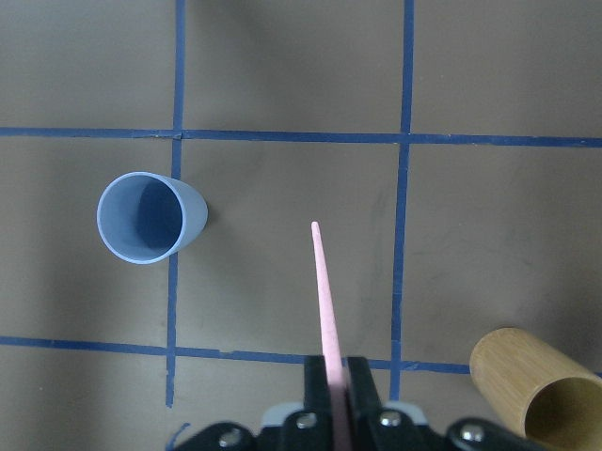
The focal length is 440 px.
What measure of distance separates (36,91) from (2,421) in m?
0.387

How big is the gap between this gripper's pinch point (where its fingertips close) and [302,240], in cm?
30.7

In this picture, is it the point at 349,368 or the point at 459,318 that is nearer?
the point at 349,368

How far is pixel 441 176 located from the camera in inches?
17.57

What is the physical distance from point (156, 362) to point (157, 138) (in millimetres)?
248

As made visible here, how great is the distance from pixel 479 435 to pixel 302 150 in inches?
14.99

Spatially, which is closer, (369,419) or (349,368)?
(369,419)

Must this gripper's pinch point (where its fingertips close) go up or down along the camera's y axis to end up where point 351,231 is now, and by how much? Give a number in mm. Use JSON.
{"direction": "up", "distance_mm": 53}

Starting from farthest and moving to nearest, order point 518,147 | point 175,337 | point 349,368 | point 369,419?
1. point 175,337
2. point 518,147
3. point 349,368
4. point 369,419

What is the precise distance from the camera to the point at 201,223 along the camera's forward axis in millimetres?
436

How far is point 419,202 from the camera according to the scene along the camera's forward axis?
45.0 cm

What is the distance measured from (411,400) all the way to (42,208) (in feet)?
1.504

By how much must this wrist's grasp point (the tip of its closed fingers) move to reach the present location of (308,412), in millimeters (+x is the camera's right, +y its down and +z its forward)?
(-10, -8, -44)

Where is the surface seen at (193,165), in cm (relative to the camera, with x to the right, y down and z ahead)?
(-11.7, -6.6, 47.2)

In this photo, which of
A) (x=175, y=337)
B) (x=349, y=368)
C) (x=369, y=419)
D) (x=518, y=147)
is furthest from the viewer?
(x=175, y=337)

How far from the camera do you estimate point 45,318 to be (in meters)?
0.500

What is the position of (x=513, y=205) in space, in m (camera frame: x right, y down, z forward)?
(0.213, -0.022, 0.441)

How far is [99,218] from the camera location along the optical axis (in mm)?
371

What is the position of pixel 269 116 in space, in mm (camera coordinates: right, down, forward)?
(-34, -116, 460)

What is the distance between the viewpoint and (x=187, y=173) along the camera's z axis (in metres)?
0.473

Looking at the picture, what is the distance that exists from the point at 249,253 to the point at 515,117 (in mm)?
305

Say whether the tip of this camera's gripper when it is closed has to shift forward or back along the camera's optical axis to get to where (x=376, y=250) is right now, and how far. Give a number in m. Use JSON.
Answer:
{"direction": "forward", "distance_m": 0.296}

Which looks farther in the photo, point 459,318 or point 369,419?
point 459,318

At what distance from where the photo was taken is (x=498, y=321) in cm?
44.9

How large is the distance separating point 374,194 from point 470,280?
13.2cm

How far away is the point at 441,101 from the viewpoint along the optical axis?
0.442 metres

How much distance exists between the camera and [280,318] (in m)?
0.471
